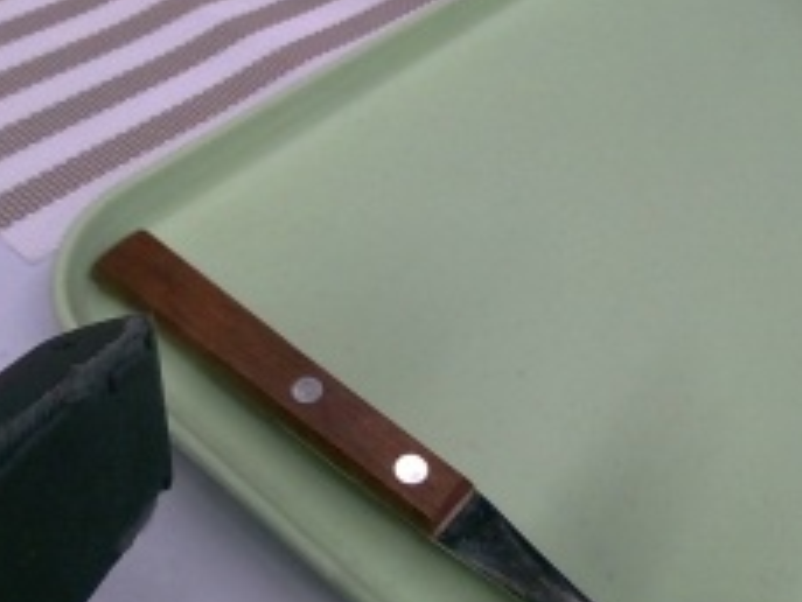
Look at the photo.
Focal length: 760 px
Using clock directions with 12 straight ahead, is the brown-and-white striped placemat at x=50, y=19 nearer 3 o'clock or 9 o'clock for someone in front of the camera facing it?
3 o'clock
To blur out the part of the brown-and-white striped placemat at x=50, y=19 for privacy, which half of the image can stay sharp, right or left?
right
